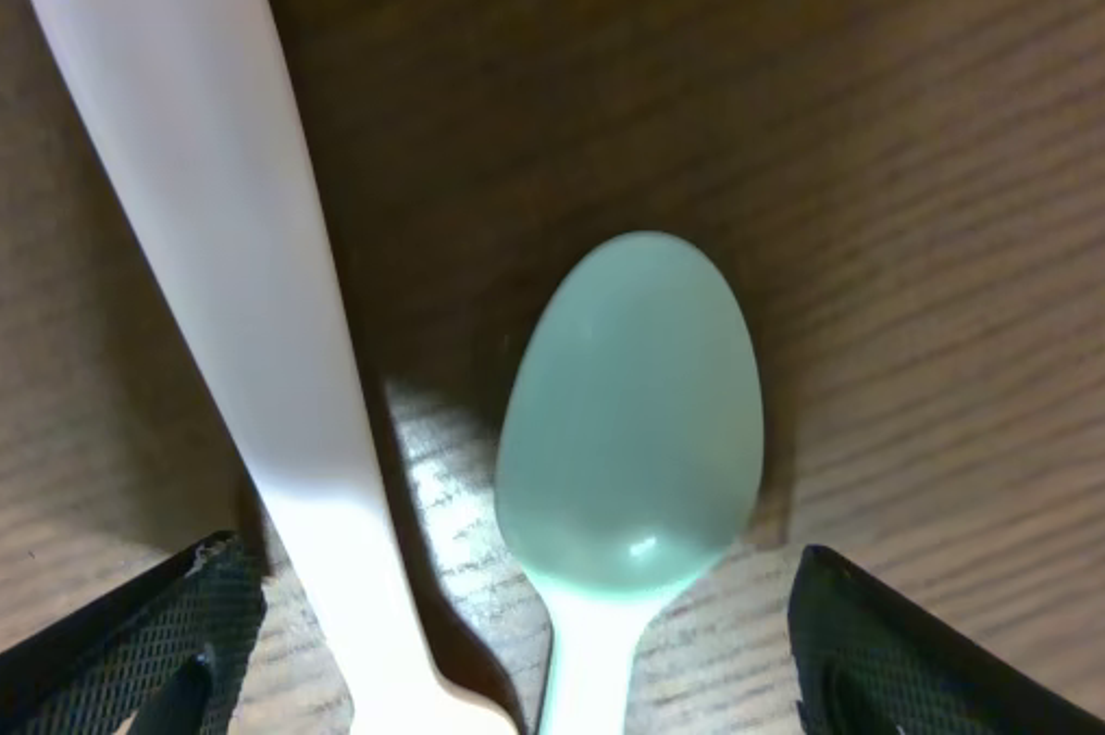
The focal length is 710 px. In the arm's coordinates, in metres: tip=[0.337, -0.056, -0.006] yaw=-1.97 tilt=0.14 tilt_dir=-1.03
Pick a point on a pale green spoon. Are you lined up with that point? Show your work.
Pale green spoon: pixel (631, 453)
Going straight down, the gripper lands at: (510, 567)
Offset right in the picture ≈ 0.014 m
Offset up in the picture ≈ 0.022 m
Picture right, in the arm's axes = (cos(yaw), sin(yaw)) = (cos(-1.97), sin(-1.97)) = (-0.389, -0.921)
Picture up, in the arm's axes = (-sin(yaw), cos(yaw)) = (0.921, -0.389)
Move = offset right · picture right + offset up · picture up = 0.014 · (-0.389, -0.921) + 0.022 · (0.921, -0.389) = (0.015, -0.021) m
Goal = tip + move = (0.337, -0.056) + (0.015, -0.021) = (0.352, -0.077) m
Length of the move = √(0.015² + (-0.021)²) = 0.026 m
Lined up (within 0.02 m)? 0.026 ≥ 0.02, so no
